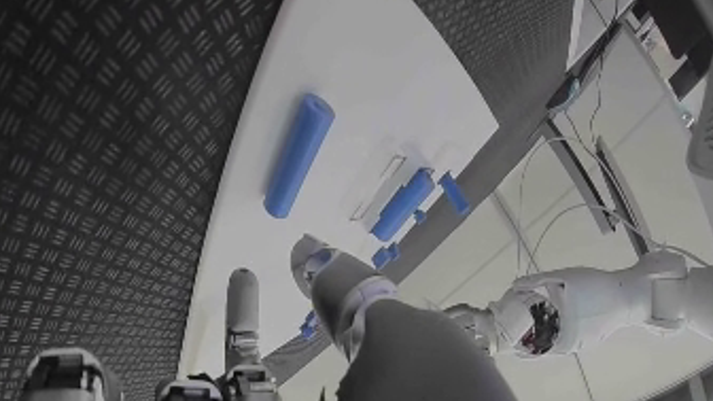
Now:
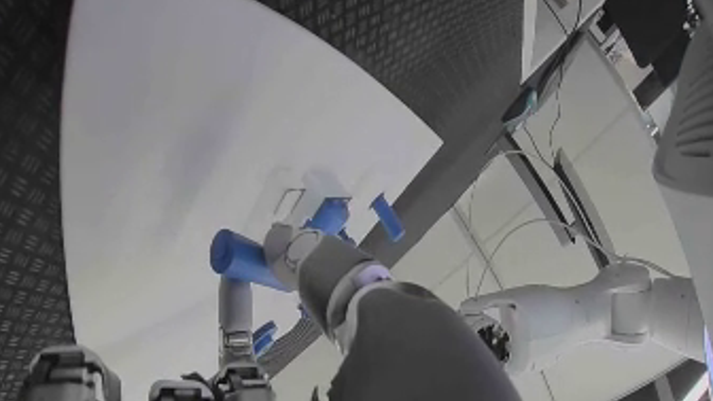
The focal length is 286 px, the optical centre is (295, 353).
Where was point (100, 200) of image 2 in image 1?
[265, 135]
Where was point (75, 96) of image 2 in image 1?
[276, 36]
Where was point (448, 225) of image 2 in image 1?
[489, 213]
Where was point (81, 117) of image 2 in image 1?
[275, 56]
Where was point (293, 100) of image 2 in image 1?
[409, 79]
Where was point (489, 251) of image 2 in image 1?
[533, 236]
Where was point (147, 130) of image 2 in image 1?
[315, 82]
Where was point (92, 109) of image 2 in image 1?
[285, 51]
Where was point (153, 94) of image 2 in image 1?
[327, 53]
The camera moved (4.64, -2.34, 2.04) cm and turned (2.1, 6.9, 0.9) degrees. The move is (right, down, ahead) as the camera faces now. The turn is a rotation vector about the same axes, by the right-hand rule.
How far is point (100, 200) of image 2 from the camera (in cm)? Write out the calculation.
In image 1: (265, 135)
Lens distortion: too large to triangulate
Estimated depth: about 8.7 cm
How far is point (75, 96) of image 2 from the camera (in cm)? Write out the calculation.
In image 1: (276, 36)
Lens distortion: too large to triangulate
Estimated depth: about 5.5 cm
